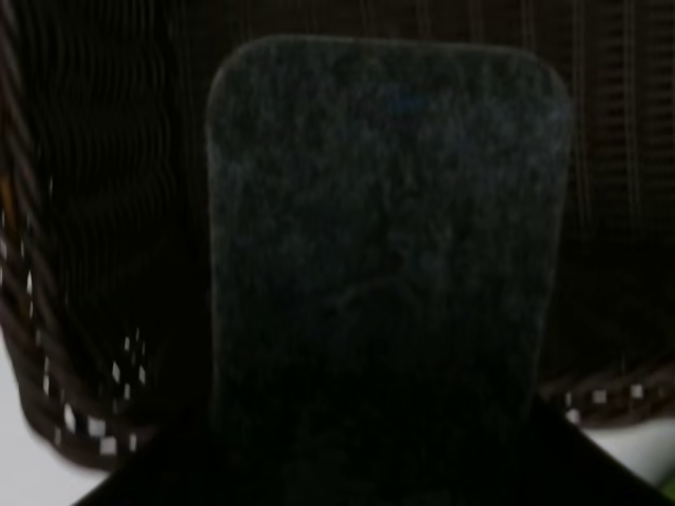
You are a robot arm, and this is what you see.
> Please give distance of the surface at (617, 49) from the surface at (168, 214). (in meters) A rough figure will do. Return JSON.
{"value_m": 0.19}
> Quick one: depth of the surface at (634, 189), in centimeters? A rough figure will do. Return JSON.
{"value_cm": 26}
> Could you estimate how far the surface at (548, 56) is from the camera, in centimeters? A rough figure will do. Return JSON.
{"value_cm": 26}
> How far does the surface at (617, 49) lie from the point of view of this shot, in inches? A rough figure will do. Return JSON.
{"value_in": 10}
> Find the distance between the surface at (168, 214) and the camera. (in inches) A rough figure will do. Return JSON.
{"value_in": 9}
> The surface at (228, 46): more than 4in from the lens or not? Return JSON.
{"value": true}
